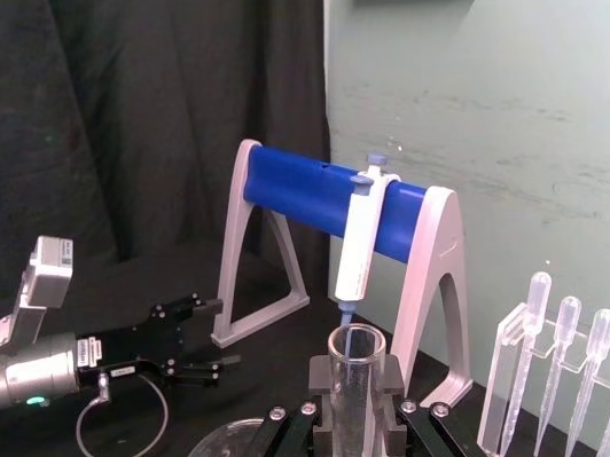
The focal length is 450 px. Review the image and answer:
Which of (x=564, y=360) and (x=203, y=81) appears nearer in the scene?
(x=564, y=360)

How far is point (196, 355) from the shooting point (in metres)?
0.621

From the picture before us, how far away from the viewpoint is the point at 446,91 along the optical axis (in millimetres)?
788

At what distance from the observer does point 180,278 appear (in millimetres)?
813

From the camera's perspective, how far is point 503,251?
0.802 m

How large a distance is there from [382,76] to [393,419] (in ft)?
2.762

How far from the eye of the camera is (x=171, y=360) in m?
0.444

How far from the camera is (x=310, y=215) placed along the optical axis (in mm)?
496

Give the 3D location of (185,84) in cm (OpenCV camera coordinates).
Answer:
(-22.1, -26.7, 83.8)

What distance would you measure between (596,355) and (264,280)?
559 mm

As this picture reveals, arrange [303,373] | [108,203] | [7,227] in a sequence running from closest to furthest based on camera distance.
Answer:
[303,373] < [7,227] < [108,203]

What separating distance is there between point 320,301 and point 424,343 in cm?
42.5

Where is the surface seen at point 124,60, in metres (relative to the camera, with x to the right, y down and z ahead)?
(-0.306, -0.286, 0.768)

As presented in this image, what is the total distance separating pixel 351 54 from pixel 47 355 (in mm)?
772

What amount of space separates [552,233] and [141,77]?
745 mm

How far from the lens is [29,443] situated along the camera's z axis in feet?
1.610

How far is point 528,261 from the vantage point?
0.774m

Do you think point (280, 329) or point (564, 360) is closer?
point (564, 360)

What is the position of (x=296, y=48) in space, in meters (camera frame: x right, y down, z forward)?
(-0.017, -0.370, 0.923)

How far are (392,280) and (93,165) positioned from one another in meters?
0.664

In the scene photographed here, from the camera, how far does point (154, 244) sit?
0.922m

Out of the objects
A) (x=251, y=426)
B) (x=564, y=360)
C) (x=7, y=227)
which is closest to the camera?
(x=564, y=360)

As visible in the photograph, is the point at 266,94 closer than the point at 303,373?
No
